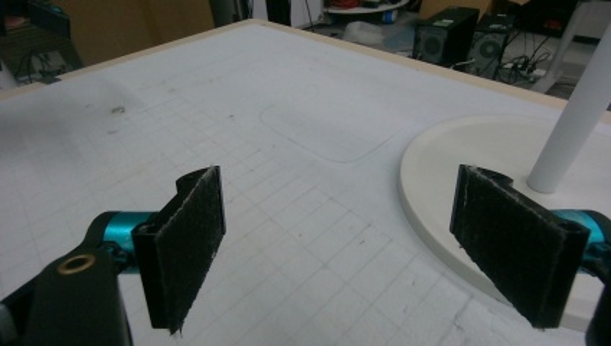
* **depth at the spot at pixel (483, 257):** 3.4 inches
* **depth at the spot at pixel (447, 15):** 61.9 inches
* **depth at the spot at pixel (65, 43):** 81.5 inches
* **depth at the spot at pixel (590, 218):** 2.8 inches
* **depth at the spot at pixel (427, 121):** 12.9 inches
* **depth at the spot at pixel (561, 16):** 84.2 inches
